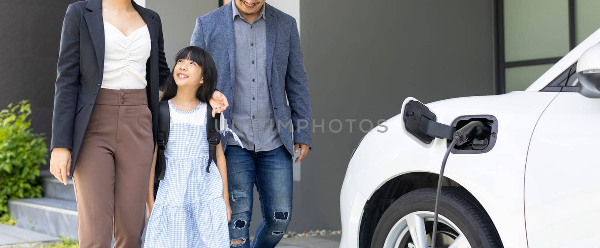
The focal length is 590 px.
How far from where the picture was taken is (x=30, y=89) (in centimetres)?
779

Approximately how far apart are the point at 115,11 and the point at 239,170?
1.07 m

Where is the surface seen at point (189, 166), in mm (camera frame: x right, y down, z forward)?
(-552, 213, 2938)

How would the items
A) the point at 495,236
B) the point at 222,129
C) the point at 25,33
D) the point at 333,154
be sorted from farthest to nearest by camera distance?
the point at 25,33, the point at 333,154, the point at 222,129, the point at 495,236

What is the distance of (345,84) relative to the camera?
570 cm

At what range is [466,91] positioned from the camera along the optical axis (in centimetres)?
681

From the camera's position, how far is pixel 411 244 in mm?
2621

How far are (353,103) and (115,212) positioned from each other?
3.36 m

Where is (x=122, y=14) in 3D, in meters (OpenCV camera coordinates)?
(-0.86, -0.53, 2.83)

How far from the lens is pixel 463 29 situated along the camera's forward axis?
677cm

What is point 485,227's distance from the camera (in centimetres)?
225

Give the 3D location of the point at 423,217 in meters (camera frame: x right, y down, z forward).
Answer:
(0.53, 0.40, 2.53)

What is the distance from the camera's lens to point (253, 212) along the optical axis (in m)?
5.35

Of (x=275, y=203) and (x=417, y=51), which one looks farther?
(x=417, y=51)

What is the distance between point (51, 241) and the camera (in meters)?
5.38

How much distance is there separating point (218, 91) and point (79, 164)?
2.58 ft

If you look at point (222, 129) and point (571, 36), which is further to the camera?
point (571, 36)

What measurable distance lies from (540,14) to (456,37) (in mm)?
1102

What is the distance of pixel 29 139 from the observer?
23.4 ft

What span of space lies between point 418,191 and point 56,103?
165 centimetres

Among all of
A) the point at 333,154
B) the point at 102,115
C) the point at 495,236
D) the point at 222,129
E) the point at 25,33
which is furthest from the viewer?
the point at 25,33

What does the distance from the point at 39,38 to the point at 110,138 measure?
5.86 meters

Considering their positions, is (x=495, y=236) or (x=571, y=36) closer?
(x=495, y=236)
